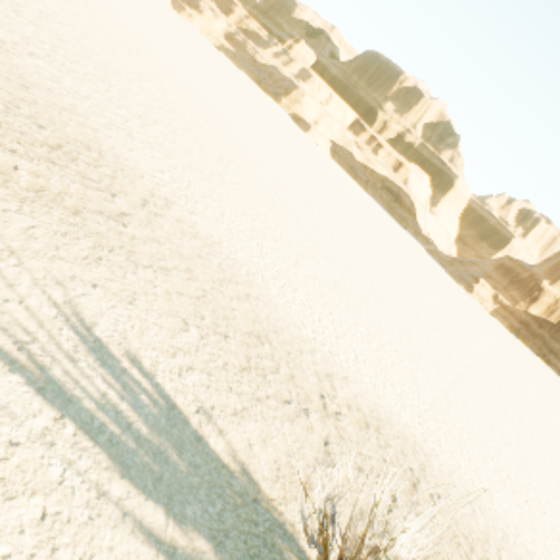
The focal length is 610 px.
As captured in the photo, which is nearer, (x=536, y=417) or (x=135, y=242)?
(x=135, y=242)

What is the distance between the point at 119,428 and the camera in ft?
13.6

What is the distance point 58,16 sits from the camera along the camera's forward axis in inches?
621

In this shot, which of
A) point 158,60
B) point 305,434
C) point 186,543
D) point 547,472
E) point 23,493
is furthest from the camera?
point 158,60

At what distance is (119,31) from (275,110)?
6000 cm

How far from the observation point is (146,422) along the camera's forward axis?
4432 mm

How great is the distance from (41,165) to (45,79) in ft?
12.3

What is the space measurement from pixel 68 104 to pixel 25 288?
5.98 meters

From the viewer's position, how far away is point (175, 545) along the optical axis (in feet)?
11.8

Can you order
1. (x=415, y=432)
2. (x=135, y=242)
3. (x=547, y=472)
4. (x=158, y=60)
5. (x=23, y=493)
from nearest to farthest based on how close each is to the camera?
(x=23, y=493) < (x=135, y=242) < (x=415, y=432) < (x=547, y=472) < (x=158, y=60)

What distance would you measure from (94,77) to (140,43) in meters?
13.6

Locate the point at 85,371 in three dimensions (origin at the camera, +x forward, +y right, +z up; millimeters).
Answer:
(4401, -1388, -664)

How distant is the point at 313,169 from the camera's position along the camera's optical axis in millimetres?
46864

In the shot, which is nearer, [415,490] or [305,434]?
[305,434]

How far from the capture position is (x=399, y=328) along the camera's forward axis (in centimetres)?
1677

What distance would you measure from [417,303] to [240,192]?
1287 cm

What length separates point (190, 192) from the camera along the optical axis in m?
11.2

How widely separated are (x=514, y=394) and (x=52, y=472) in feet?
85.7

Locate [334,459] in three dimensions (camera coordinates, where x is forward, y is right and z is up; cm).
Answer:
(638, 59, -192)

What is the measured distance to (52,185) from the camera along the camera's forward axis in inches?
266

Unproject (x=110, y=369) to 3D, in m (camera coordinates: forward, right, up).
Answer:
(4.66, -1.28, -0.69)

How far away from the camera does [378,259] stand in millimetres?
28448

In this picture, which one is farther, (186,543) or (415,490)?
(415,490)
